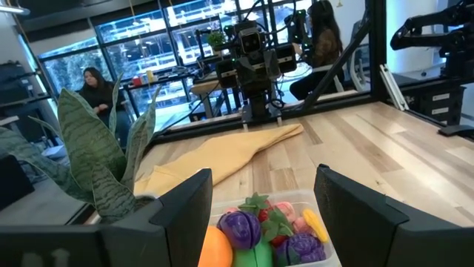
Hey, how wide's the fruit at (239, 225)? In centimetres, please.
3.6cm

